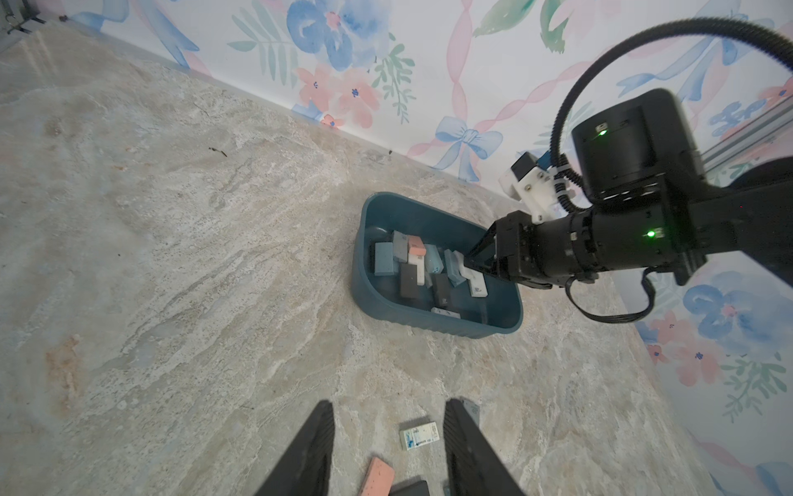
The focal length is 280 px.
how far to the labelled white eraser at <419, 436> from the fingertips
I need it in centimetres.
Around 24.3 cm, I'd say.
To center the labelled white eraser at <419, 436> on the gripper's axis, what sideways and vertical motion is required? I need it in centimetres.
It's 3.1 cm right and 21.0 cm down in the gripper's frame.
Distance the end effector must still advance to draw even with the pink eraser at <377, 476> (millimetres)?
Still 83 mm.
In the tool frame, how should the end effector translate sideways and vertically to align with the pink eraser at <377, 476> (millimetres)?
The alignment correction needed for the pink eraser at <377, 476> in the end effector's frame is 13 mm left and 208 mm down.
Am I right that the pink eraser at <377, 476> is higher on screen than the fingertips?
No.
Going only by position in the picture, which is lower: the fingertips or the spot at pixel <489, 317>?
In the picture, the fingertips appear lower than the spot at pixel <489, 317>.
